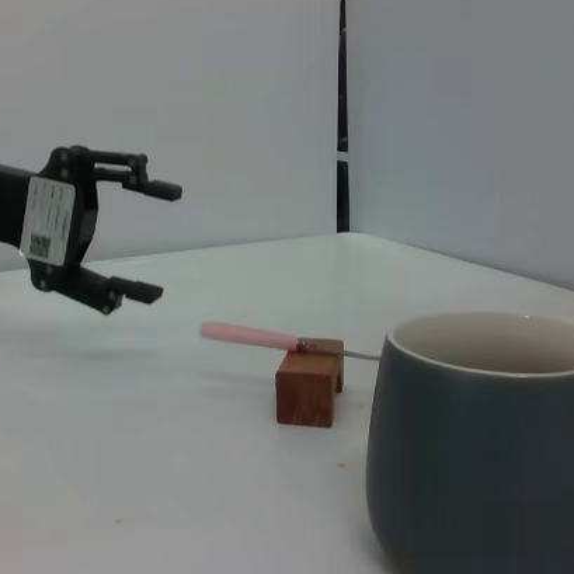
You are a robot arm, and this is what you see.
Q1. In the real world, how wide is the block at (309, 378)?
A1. Approximately 3.4 cm.

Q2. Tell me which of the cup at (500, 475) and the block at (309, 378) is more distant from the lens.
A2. The block.

